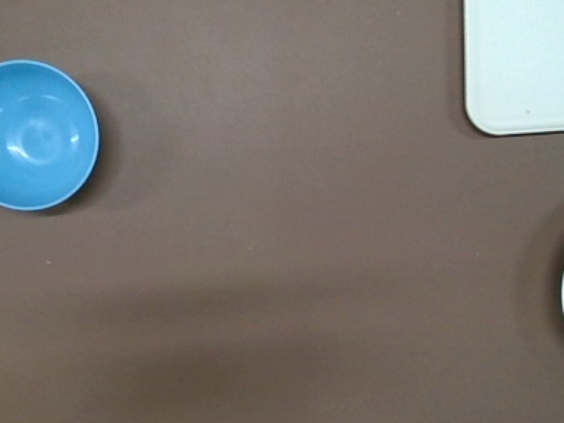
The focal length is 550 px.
**Question:** So how far is point <33, 361> from point <497, 217>? Give it in cm. Answer in JSON.
**Answer:** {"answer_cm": 49.9}

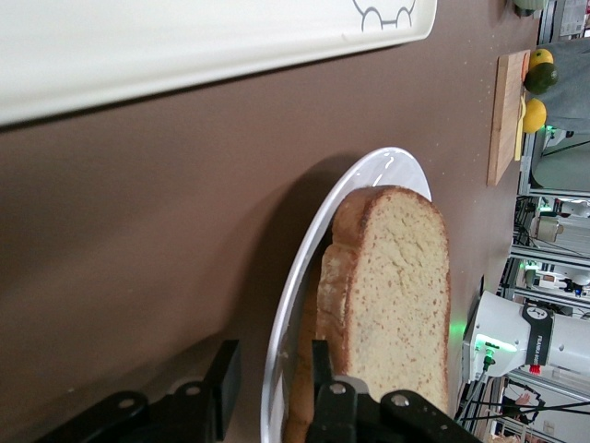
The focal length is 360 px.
**Question:** So how far is point <213, 403> from the bread at <401, 286>? Give it in cm. Answer in JSON.
**Answer:** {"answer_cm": 11.4}

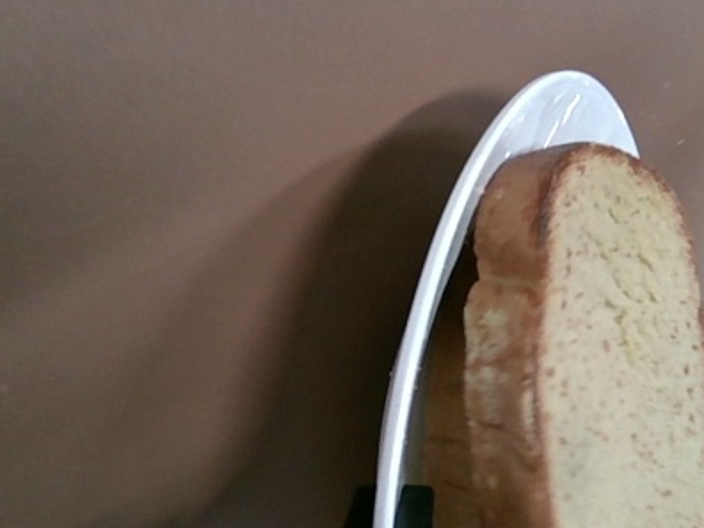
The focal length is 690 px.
**Question:** So how far is the bread at <607, 384> from point <40, 169>? Give it in cm. Answer in JSON.
**Answer:** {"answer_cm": 12.6}

